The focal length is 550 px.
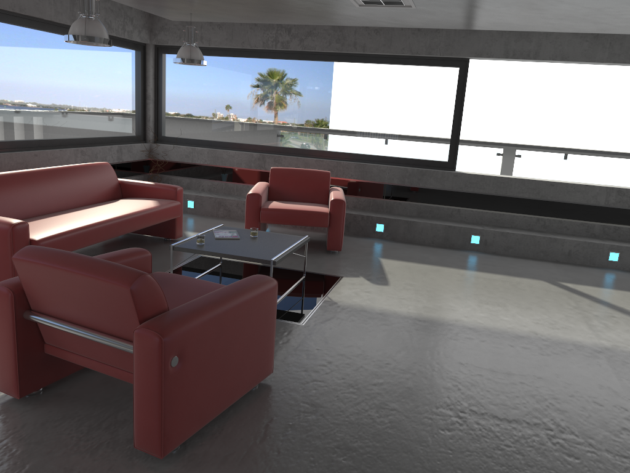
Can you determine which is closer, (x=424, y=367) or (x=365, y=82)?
(x=424, y=367)

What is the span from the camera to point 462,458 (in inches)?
108

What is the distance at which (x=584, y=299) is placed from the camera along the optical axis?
548 centimetres

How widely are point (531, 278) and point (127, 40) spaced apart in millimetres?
6335

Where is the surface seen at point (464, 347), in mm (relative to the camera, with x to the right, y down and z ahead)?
(1120, 834, 4097)

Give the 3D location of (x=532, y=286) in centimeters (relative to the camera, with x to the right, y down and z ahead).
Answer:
(231, 53, 579)

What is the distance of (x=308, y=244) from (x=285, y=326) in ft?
8.86

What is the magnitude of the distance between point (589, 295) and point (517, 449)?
10.7 ft

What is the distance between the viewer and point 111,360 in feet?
9.09

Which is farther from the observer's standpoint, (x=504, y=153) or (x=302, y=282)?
(x=504, y=153)

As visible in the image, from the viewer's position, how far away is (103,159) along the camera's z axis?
7.56 meters

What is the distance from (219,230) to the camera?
17.7 feet

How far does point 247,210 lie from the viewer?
642cm

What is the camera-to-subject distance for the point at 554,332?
4533mm

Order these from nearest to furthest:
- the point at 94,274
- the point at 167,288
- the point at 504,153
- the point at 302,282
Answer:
the point at 94,274 < the point at 167,288 < the point at 302,282 < the point at 504,153

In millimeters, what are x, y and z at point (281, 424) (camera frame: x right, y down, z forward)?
(-181, 1009, 2939)

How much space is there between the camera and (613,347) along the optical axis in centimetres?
430

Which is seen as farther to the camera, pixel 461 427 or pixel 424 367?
pixel 424 367

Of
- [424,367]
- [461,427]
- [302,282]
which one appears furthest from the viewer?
[302,282]

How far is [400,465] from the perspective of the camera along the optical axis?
2.66 metres

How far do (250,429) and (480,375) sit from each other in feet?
5.43

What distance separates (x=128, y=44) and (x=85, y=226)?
416 cm

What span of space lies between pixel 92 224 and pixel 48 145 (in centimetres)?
237
